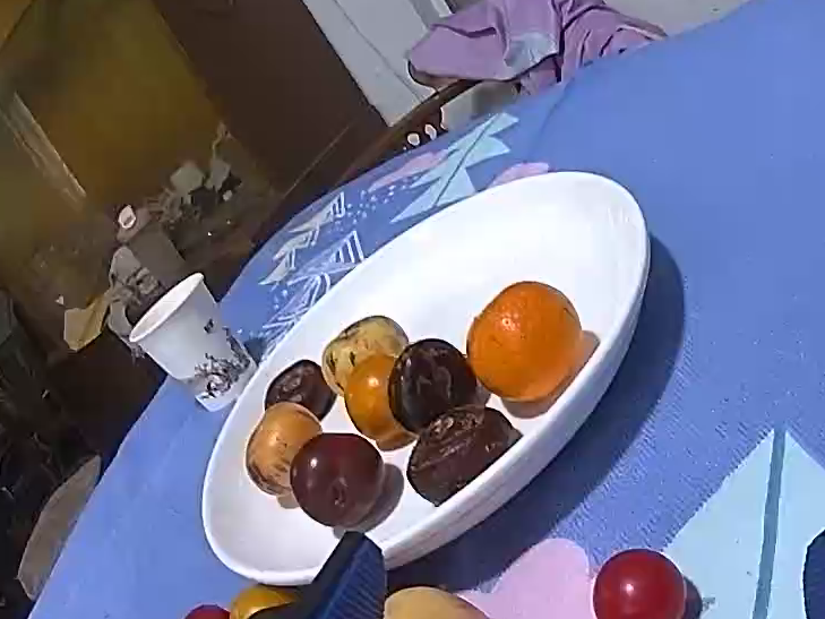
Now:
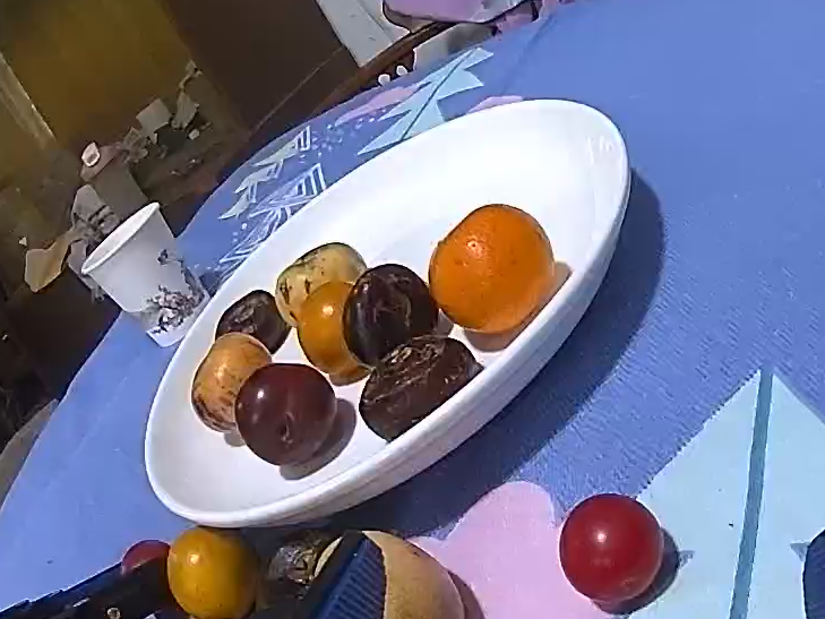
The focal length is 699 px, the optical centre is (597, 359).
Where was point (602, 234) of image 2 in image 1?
[627, 304]
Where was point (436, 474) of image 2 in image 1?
[480, 534]
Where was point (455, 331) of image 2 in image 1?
[493, 400]
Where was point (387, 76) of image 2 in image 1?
[417, 136]
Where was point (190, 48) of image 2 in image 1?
[221, 112]
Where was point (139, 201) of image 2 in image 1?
[179, 266]
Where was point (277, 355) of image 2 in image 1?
[327, 424]
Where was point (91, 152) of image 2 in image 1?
[126, 214]
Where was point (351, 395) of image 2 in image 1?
[398, 461]
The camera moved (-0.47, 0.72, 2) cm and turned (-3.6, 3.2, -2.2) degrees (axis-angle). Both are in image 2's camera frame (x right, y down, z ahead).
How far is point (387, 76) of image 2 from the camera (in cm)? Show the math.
Same point in image 1: (417, 136)
Lens distortion: too large to triangulate
Depth ≈ 114.7 cm
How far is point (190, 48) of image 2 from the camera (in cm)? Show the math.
Same point in image 1: (221, 112)
Lens distortion: too large to triangulate
Depth ≈ 99.9 cm
